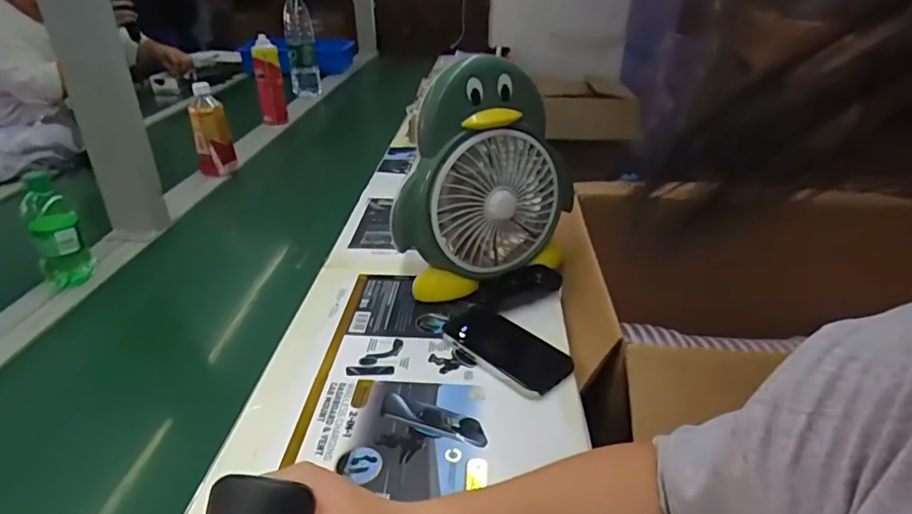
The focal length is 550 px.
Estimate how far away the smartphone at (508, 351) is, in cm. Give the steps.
Edge pixels: (451, 316), (562, 381)
True size across the view ≈ 14.6 cm
Size in the image = sqrt((562 - 451)^2 + (381 - 316)^2) = 129 px
Distance = focal length * true size / size in the image = 550 * 14.6 / 129 = 62.2 cm
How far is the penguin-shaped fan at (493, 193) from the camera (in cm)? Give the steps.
Edge pixels: (471, 55), (471, 293)
True size across the view ≈ 31.0 cm
Size in the image = 293 - 55 = 238 px
Distance = focal length * true size / size in the image = 550 * 31.0 / 238 = 71.6 cm
